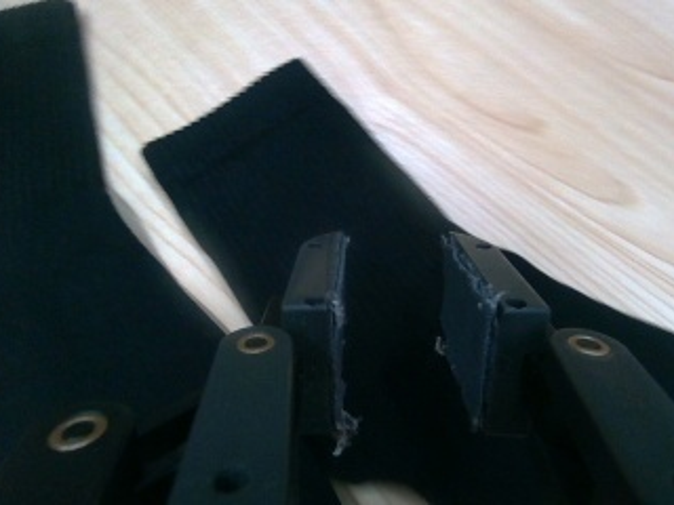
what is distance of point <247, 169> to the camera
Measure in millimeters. I'd say 163 mm.
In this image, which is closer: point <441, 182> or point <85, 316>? Pretty sure it's point <85, 316>.
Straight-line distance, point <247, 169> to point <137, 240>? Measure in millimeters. The distance is about 44 mm.
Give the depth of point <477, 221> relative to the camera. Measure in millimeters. Looks like 159 mm.
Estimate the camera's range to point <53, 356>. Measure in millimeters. Estimated at 126 mm.
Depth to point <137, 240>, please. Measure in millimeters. I'd say 154 mm.
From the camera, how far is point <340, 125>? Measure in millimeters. 172 mm.
